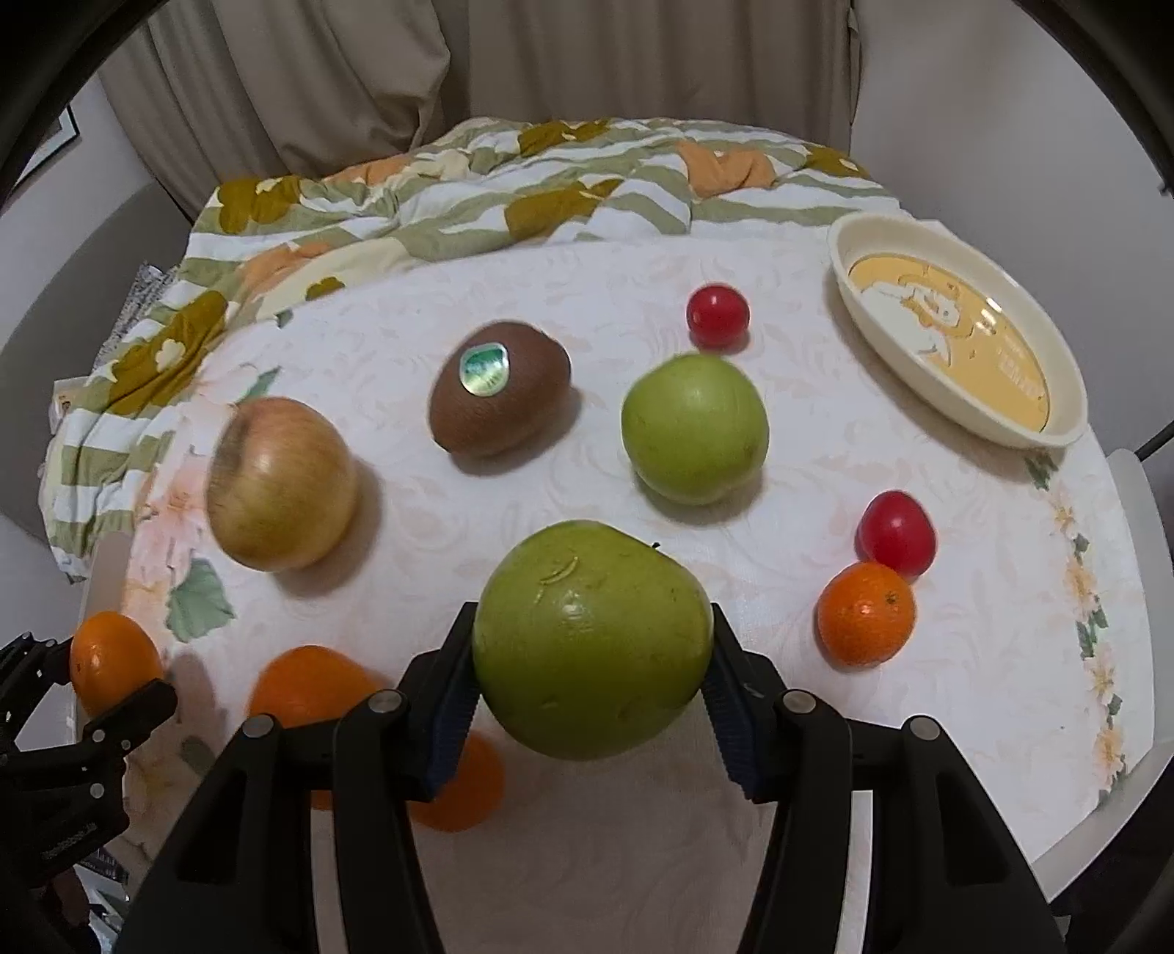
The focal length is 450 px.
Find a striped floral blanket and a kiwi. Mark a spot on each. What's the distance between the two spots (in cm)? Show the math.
Striped floral blanket: pixel (456, 191), depth: about 64.0 cm
Kiwi: pixel (500, 401), depth: about 16.0 cm
Gap in the image plane: about 55.3 cm
Depth gap = 64.0 - 16.0 = 48.0 cm
Distance = sqrt(gap in the image plane^2 + depth gap^2) = sqrt(55.3^2 + 48.0^2) = 73.2 cm
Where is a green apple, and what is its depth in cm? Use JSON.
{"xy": [591, 635], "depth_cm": 8.0}
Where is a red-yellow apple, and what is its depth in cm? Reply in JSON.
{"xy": [283, 485], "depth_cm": 13.1}
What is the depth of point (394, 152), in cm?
91.2
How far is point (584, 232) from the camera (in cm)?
45.5
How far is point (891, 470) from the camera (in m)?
0.168
